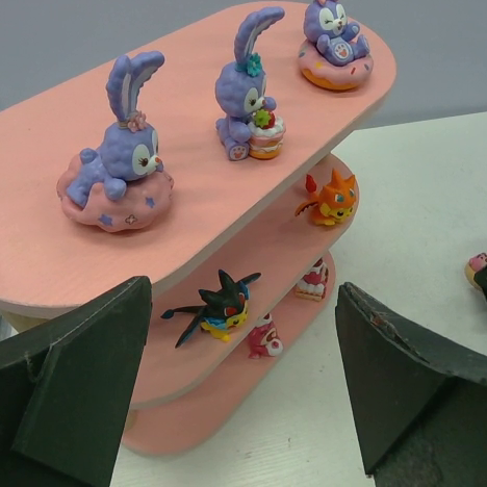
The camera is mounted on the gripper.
Q: How much distance separates the camera from the pink-red toy at [265, 343]? Roughly is fine.
A: 51 centimeters
Q: How much distance separates the camera from the shelf board at [280, 245]? Roughly is fine.
A: 43 centimeters
Q: How much distance separates the camera from the bottom board at [173, 427]? Roughly is fine.
A: 47 centimeters
Q: The gripper needs to line up with the bottom board at [173, 427]; what side-to-side move does that take? Roughly is fine.
A: Left: 9 centimeters
Q: Which way is the shelf board at [280, 245], left or right of the gripper jaws?
A: Right
